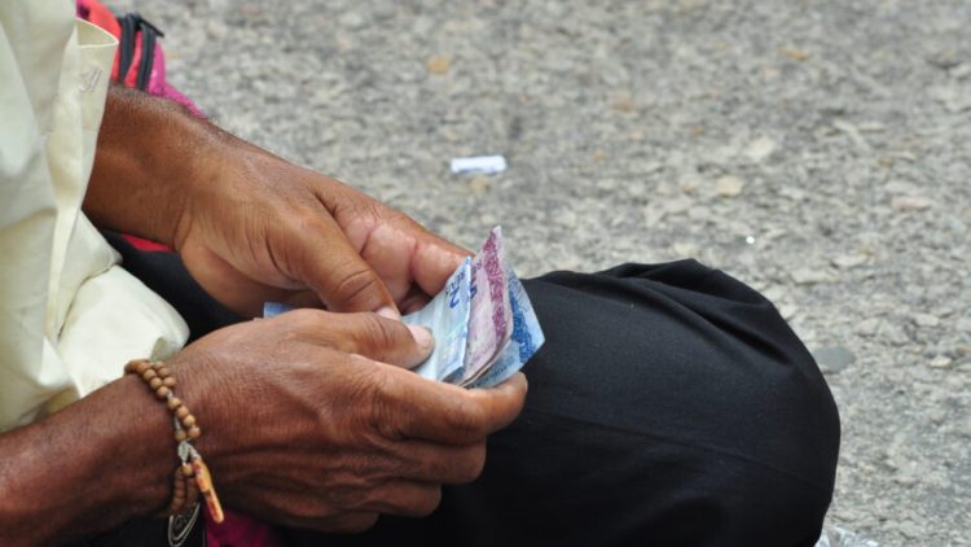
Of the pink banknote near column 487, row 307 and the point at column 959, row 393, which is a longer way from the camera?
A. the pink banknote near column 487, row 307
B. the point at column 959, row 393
B
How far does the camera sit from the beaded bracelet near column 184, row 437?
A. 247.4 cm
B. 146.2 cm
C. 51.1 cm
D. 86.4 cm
D
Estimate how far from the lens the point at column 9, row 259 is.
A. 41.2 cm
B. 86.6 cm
B
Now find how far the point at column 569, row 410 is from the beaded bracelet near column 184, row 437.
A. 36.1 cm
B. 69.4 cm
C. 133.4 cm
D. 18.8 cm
D
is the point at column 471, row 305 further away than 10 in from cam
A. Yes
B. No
A
